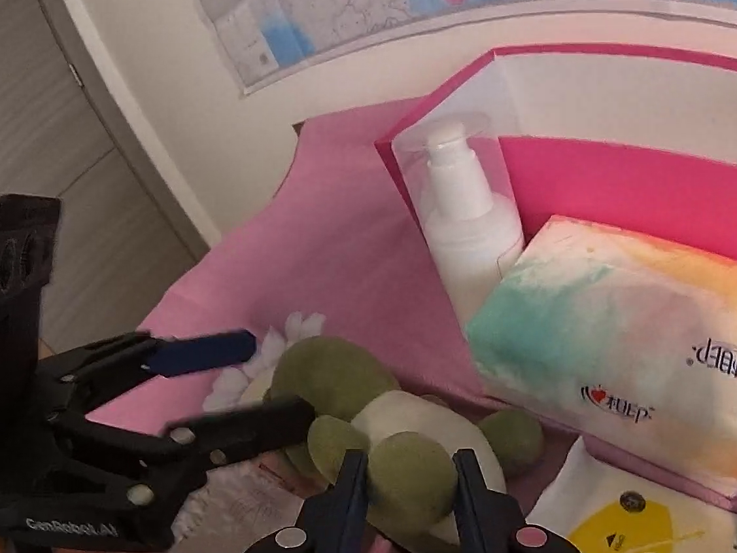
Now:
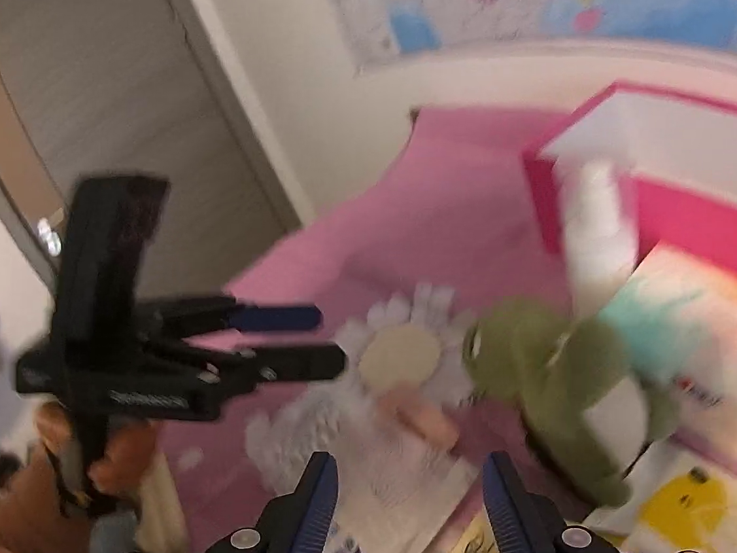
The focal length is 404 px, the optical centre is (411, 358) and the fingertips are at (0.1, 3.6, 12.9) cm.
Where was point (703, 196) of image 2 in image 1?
[598, 147]
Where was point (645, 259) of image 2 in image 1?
[534, 239]
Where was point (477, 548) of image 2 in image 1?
out of view
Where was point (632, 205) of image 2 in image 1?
[505, 174]
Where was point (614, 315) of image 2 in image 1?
[493, 316]
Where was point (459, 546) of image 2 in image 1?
out of view
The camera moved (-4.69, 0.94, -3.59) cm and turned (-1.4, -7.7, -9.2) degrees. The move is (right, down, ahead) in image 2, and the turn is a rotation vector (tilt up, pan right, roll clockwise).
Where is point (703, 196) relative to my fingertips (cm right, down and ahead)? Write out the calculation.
Match in image 1: (598, 147)
Lens distortion: too large to triangulate
Depth by eye ≈ 15.9 cm
Right of the camera ≈ 15.4 cm
Down from the camera ≈ -8.5 cm
Offset = (right, down, depth) − fingertips = (15.4, -8.5, 15.9) − (0.1, 3.6, 12.9) = (15.3, -12.1, 3.0) cm
Between the fingers? no
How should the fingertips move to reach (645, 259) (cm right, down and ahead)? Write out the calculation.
Match in image 1: (534, 239)
Lens distortion: too large to triangulate
Depth by eye ≈ 20.0 cm
Right of the camera ≈ 13.5 cm
Down from the camera ≈ -5.7 cm
Offset = (right, down, depth) − fingertips = (13.5, -5.7, 20.0) − (0.1, 3.6, 12.9) = (13.4, -9.3, 7.1) cm
Between the fingers? no
